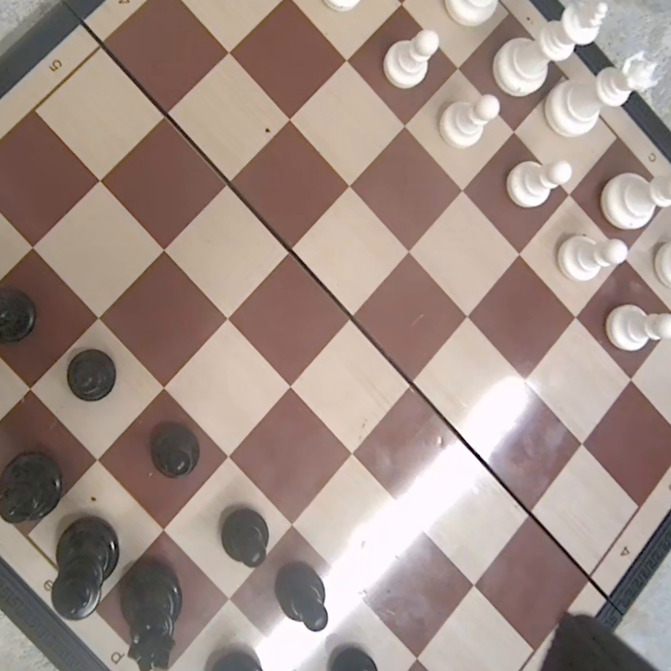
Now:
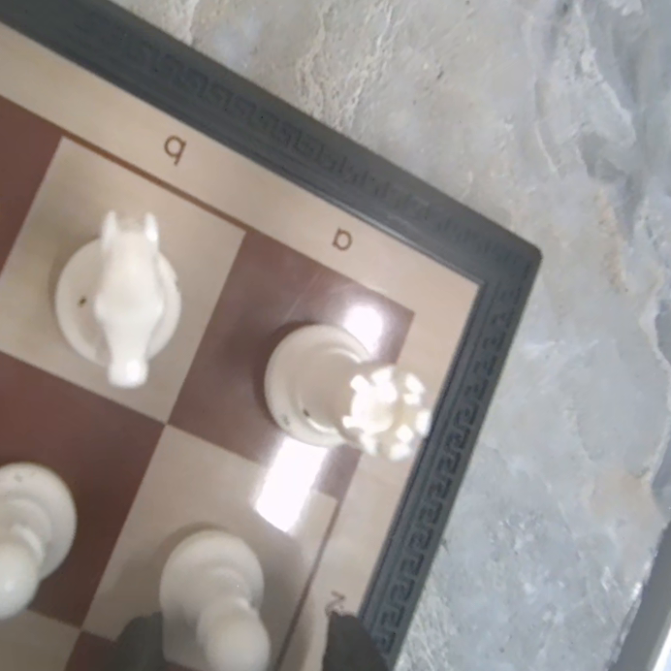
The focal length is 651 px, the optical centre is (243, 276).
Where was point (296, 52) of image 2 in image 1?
out of view
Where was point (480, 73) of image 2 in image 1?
out of view
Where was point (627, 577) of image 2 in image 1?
out of view
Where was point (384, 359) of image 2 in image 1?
out of view
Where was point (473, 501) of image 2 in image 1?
out of view
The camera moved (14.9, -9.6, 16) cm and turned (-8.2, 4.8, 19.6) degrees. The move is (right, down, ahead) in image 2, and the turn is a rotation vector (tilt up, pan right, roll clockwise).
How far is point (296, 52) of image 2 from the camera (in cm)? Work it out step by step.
Same point in image 1: out of view, so can't triangulate
Depth by eye ≈ 12.1 cm
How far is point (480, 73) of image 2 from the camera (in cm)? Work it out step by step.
Same point in image 1: out of view, so can't triangulate
Depth by eye ≈ 12.9 cm
